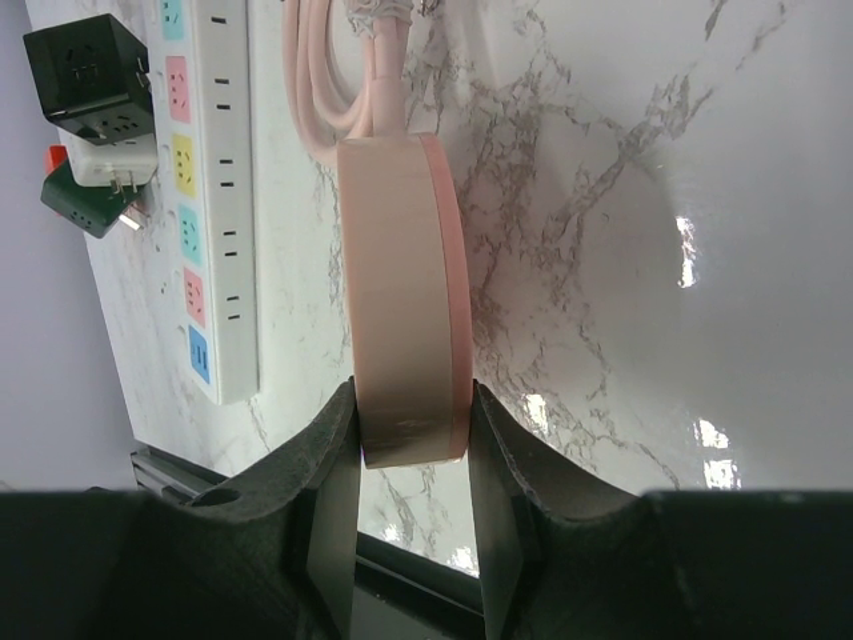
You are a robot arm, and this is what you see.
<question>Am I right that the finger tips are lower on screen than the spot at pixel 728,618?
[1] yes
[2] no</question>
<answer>[2]</answer>
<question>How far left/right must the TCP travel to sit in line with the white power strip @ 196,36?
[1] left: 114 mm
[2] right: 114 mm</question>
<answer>[1]</answer>
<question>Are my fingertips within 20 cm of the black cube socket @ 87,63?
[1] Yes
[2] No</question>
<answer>[2]</answer>
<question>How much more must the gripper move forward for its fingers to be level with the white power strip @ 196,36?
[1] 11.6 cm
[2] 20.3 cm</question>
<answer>[2]</answer>
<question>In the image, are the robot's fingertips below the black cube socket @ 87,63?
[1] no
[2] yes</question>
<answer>[2]</answer>
